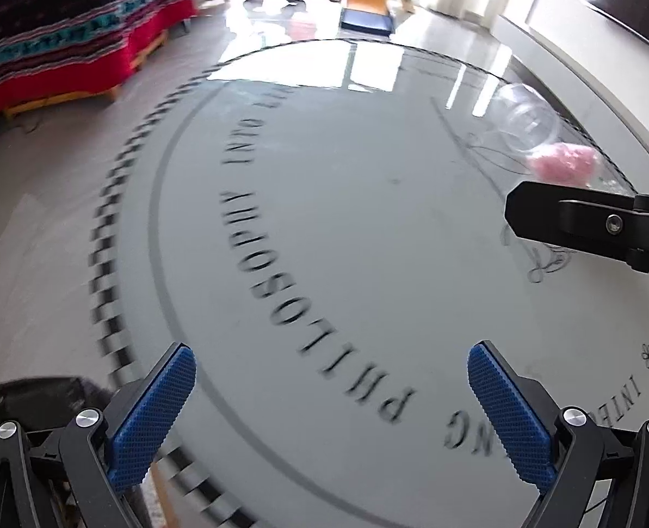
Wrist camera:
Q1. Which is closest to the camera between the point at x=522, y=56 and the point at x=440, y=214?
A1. point at x=440, y=214

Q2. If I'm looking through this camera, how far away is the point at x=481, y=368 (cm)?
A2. 9.6

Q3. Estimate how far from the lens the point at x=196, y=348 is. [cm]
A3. 18.6

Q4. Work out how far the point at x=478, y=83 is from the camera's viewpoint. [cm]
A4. 49.1

